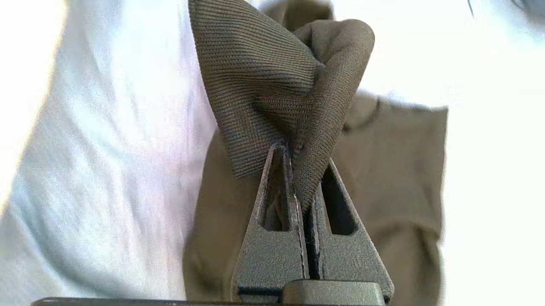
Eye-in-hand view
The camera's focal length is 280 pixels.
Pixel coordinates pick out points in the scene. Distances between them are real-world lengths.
### How far is point [374, 179] located from point [200, 242]?
approx. 306 millimetres

### Point [147, 163] is less than 500 millimetres from camera, true? True or false?
true

### How far apart are point [33, 116] and point [167, 254] in real space, point to point?
approx. 209 millimetres

### distance camera point [374, 179]
approx. 473 millimetres

### How far into the scene is point [138, 108], counting from the camera?
approx. 324 millimetres

### Tell me the distance between point [147, 163] and point [69, 278].
approx. 143 millimetres

